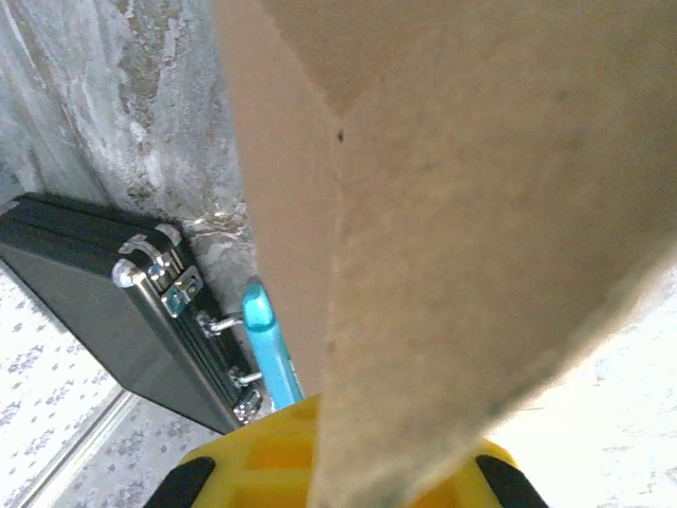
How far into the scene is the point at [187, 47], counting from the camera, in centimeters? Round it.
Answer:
Around 22 centimeters.
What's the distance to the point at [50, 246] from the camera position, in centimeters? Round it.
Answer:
The depth is 34 centimeters.
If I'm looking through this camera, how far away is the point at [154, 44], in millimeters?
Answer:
Around 225 millimeters.
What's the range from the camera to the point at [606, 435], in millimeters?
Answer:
It's about 289 millimeters away.
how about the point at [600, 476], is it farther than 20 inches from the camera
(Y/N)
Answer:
N
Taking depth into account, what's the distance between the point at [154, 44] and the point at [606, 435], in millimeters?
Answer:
Estimated: 384 millimeters.
